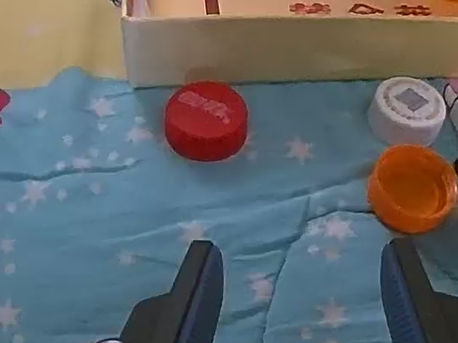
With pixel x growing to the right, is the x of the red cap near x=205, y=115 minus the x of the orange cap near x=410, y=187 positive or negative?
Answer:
Negative
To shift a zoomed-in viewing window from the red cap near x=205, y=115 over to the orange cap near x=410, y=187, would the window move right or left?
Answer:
Right
